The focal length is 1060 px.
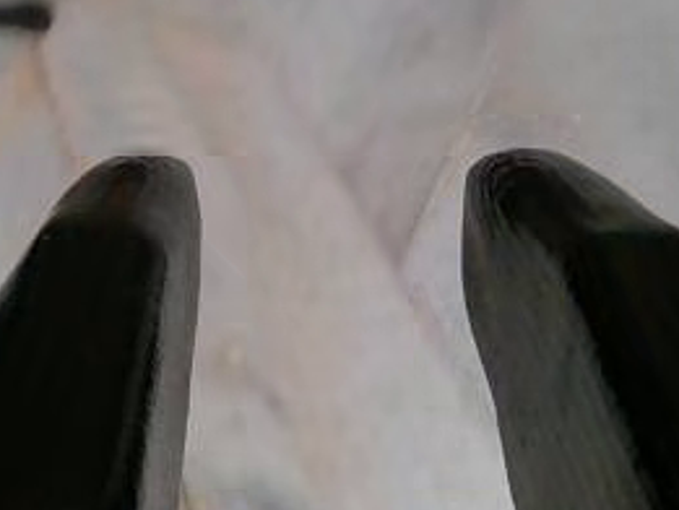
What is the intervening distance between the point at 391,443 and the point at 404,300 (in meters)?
0.09

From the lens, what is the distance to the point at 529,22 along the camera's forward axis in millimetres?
638

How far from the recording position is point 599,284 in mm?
73

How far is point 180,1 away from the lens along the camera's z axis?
698mm

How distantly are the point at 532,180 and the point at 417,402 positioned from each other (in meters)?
0.61

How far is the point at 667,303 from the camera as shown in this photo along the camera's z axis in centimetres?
7.2

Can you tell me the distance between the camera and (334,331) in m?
0.70

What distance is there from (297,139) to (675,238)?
0.62m

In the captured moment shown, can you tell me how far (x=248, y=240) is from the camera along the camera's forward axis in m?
0.71

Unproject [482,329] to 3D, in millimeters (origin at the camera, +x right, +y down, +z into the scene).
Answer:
(14, 7, 104)

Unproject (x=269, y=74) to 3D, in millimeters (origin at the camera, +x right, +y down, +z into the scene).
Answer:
(-47, -121, 687)

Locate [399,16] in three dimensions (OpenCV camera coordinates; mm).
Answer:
(38, -153, 658)

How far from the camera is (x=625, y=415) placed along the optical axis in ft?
0.22

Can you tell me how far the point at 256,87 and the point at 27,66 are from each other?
18.4 cm

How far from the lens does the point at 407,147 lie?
66.9 cm

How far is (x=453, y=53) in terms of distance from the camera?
652mm
